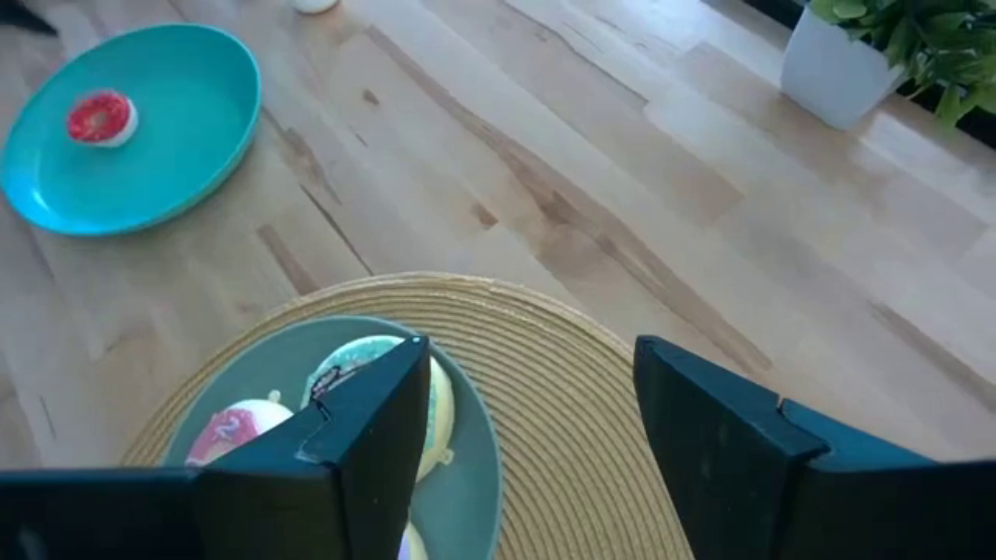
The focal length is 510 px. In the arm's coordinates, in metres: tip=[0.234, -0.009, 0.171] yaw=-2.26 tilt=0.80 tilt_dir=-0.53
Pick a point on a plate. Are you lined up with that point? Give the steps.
Plate: at (84, 189)
Where the gripper would land if lowered vertically: (566, 452)
Gap right in the image: about -0.344 m
Gap up in the image: about 0.187 m
Image right, in the arm's axes = (cos(yaw), sin(yaw)) = (cos(-2.26), sin(-2.26)) = (-0.636, -0.772)
Image up, in the arm's axes = (-sin(yaw), cos(yaw)) = (0.772, -0.636)
Move = gap right * image right + gap up * image up = -0.344 * (-0.636, -0.772) + 0.187 * (0.772, -0.636) = (0.363, 0.147) m
Goal = tip + move = (0.234, -0.009) + (0.363, 0.147) = (0.597, 0.138) m
Length of the move = sqrt(0.363^2 + 0.147^2) = 0.392 m
Lined up (within 0.02 m)? 0.392 >= 0.02, so no
